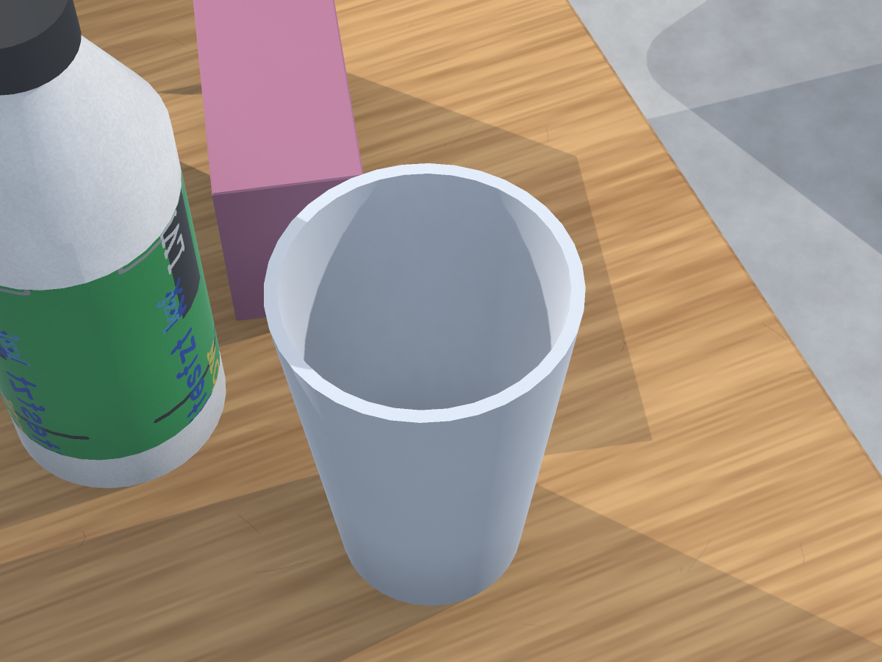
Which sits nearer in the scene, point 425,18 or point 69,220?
point 69,220

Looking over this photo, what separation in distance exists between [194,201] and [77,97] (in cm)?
15.1

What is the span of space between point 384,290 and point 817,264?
1.24 m

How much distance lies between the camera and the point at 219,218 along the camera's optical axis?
17.12 inches

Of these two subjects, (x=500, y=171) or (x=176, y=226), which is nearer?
(x=176, y=226)

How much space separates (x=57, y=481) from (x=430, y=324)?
0.380 ft

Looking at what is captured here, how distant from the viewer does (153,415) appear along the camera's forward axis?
421 millimetres

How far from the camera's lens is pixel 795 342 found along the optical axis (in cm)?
151.9

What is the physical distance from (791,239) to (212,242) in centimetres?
117.3

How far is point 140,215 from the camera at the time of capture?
1.200 ft

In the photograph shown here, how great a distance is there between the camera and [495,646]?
41.5 centimetres

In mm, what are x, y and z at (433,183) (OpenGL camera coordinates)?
(-2, 33, -369)

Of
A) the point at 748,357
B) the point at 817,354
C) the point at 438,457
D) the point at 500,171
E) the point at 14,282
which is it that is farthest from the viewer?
the point at 817,354

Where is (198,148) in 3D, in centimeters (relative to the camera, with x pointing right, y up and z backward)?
(-7.6, 5.7, -51.1)

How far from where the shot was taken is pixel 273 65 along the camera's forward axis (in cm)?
45.3

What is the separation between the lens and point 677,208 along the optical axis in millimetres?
496

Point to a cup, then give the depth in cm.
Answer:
[421,335], 40.9 cm

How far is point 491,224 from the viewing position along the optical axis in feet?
1.23
